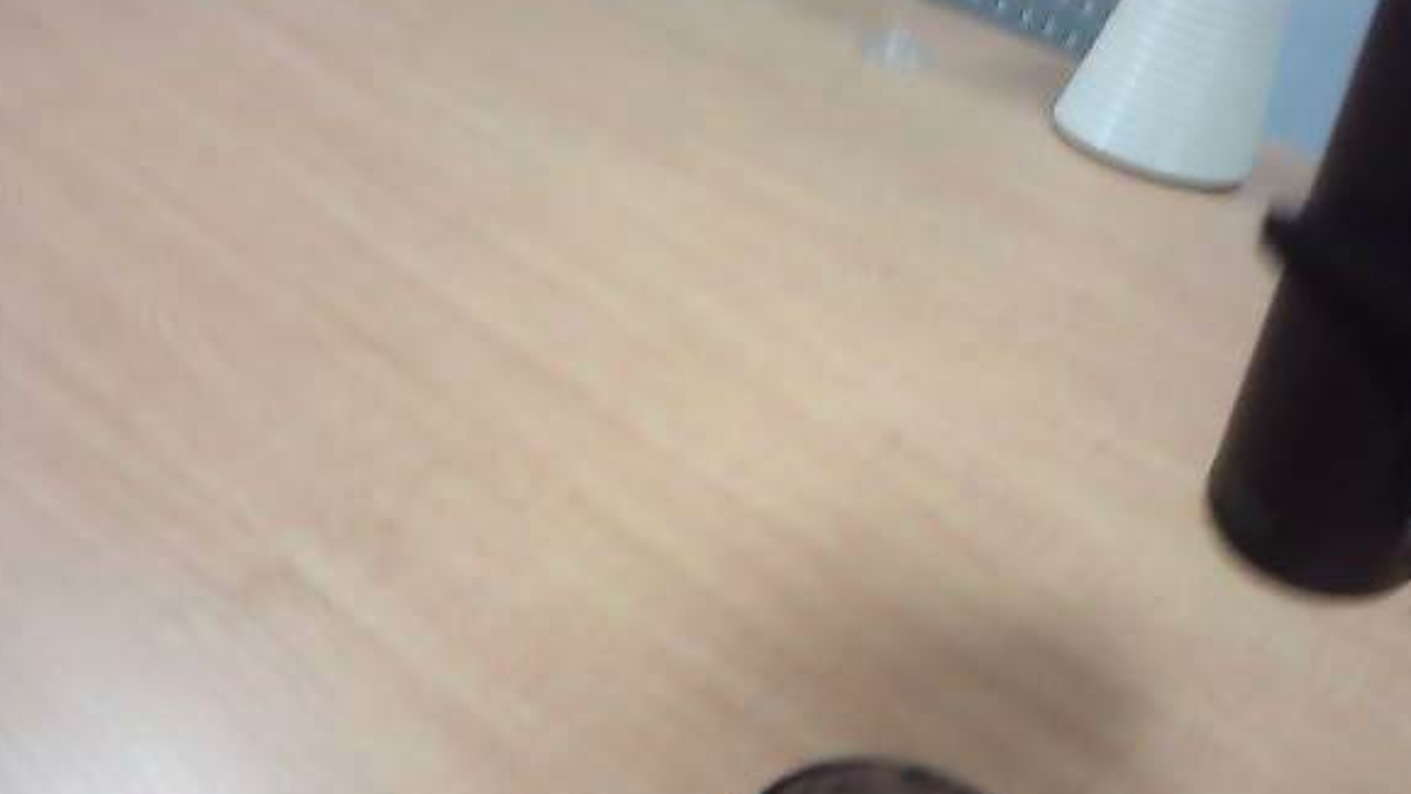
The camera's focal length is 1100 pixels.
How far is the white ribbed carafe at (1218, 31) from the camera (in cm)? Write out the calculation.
True size ≈ 12.2 cm
Opposite edges: (1116, 8), (1277, 45)
Size in the image = √((1277 − 1116)² + (45 − 8)²) = 165 px
Distance from the camera = focal length × true size ÷ size in the image = 1100 × 12.2 ÷ 165 = 81.3 cm
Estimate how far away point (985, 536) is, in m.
0.46
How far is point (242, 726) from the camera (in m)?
0.32
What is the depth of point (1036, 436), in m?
0.53
